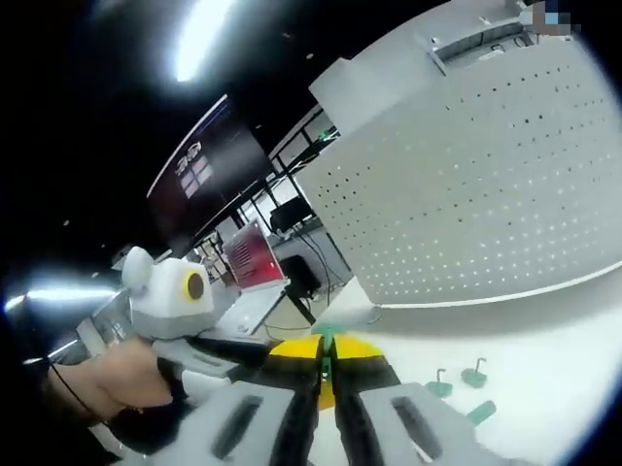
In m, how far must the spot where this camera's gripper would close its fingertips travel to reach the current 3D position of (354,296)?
0.500

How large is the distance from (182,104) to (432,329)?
2.812m

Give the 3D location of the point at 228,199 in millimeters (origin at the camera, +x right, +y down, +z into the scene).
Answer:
(-306, -126, 602)

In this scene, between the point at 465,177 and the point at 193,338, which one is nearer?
the point at 193,338

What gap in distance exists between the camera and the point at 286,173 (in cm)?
480.0

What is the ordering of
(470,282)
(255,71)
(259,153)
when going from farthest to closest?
(255,71) > (259,153) > (470,282)

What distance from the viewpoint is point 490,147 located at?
0.179 meters

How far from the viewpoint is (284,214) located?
3018 mm

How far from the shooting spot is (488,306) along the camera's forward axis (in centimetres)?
27.5

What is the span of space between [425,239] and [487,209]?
120mm

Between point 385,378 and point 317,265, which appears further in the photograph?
point 317,265

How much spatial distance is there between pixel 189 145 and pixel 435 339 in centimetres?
89.5

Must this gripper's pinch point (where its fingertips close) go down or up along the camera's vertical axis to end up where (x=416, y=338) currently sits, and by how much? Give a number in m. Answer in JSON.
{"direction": "down", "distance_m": 0.135}

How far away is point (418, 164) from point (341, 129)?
279.9 cm

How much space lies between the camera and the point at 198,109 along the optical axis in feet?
6.015

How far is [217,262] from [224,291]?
0.681 m

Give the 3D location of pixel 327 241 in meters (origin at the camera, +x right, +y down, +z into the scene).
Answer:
(0.035, 0.033, 2.526)

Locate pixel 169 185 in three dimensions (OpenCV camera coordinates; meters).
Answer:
(-0.611, -0.208, 0.624)

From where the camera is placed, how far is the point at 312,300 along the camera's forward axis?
260.6 cm

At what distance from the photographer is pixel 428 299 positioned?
37.6 cm

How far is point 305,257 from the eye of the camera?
2756 millimetres

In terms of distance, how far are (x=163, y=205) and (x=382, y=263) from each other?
0.847m

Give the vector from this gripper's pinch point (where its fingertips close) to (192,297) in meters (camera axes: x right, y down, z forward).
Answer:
(-0.119, -0.007, 0.011)

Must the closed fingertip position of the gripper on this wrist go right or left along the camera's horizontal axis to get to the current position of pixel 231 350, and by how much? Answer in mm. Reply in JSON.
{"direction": "left", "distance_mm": 85}

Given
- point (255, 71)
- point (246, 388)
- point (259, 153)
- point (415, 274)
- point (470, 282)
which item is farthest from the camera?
point (255, 71)

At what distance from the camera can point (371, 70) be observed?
6.533ft

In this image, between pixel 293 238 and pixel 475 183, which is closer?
pixel 475 183
